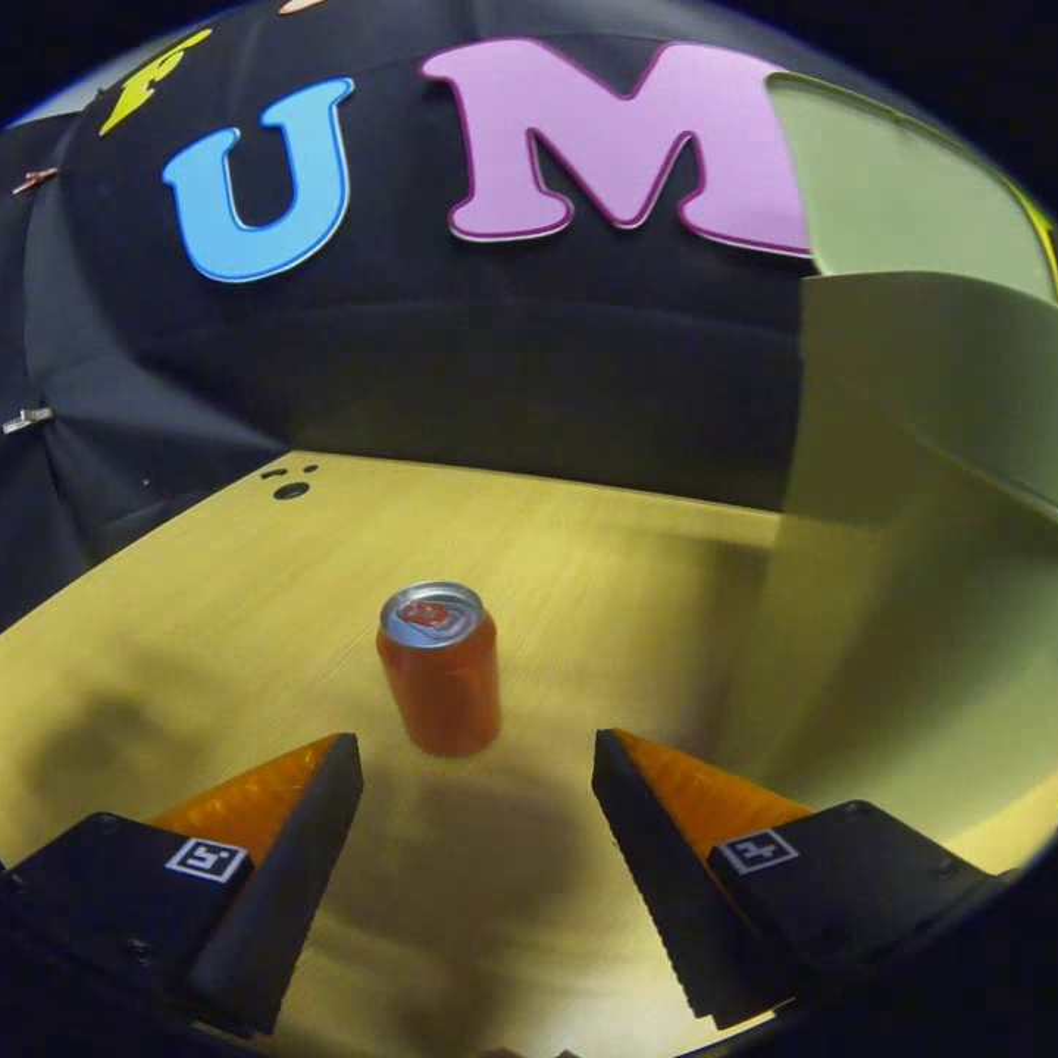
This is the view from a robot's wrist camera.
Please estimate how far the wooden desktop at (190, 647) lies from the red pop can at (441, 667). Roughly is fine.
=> approximately 29cm
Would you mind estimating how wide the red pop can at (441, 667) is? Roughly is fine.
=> approximately 6cm
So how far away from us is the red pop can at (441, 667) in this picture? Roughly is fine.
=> approximately 22cm
